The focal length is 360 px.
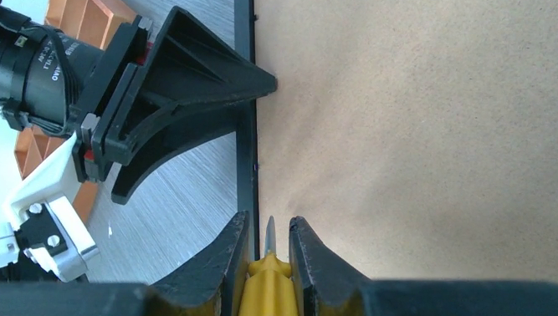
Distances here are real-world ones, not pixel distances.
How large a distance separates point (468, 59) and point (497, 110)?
2.8cm

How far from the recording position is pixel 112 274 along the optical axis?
17.89 inches

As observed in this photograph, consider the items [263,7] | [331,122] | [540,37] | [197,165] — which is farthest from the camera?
[197,165]

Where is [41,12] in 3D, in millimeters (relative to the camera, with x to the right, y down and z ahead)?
(-407, -250, 627)

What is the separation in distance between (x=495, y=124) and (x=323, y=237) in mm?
112

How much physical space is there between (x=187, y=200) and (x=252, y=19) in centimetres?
17.7

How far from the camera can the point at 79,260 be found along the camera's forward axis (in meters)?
0.178

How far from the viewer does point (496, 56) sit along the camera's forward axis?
16.5 cm

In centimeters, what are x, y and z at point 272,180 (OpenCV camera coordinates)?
(-0.5, 1.7, 25.6)

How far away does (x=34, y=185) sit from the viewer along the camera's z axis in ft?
0.584

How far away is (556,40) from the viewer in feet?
0.494

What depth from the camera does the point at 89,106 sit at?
186mm

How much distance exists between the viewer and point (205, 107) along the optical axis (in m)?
0.223

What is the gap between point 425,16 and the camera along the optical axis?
0.622ft

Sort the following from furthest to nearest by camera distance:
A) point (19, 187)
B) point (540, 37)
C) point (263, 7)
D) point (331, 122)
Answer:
point (263, 7)
point (331, 122)
point (19, 187)
point (540, 37)

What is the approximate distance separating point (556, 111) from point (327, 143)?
0.375ft

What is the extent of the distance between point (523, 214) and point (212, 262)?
13.6 cm

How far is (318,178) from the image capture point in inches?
8.98

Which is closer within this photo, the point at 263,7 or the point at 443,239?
the point at 443,239

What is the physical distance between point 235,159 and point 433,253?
7.14 inches

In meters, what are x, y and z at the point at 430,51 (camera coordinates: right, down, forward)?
(0.077, -0.054, 0.186)

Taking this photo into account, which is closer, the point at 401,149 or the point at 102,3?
the point at 401,149

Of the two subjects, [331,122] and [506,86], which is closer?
[506,86]
